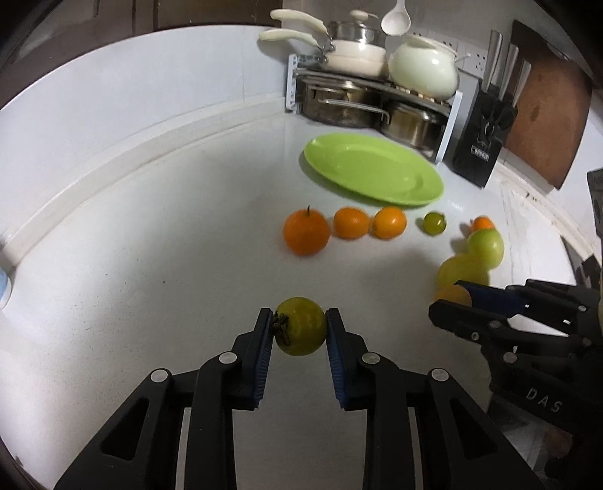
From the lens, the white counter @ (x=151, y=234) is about 214 millimetres away.
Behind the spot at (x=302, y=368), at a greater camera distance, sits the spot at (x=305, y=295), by 38 millimetres.
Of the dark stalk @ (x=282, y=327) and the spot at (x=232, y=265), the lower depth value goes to the dark stalk @ (x=282, y=327).
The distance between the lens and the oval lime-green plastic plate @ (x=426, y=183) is 300 millimetres.
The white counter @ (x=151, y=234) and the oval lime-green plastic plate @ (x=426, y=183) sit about 372 millimetres from each other.
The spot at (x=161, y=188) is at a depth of 272 millimetres.
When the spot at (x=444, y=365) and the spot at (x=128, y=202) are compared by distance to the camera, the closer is the spot at (x=444, y=365).
